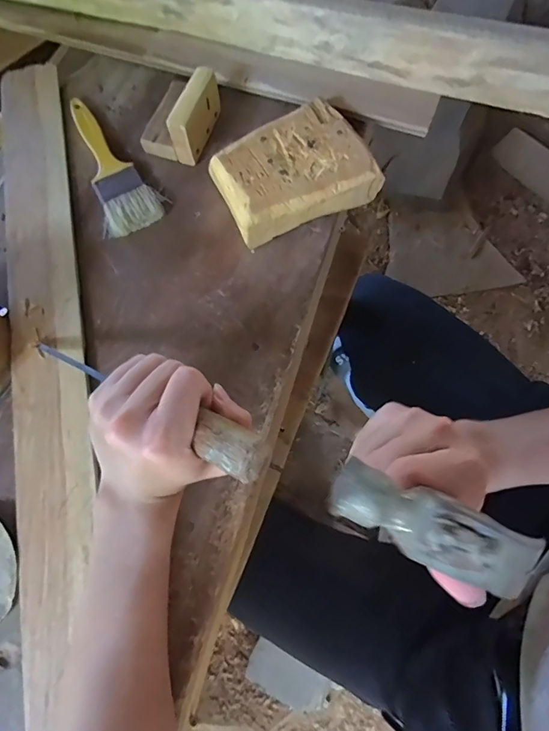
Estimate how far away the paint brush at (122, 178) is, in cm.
42.5
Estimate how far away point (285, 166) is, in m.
0.37
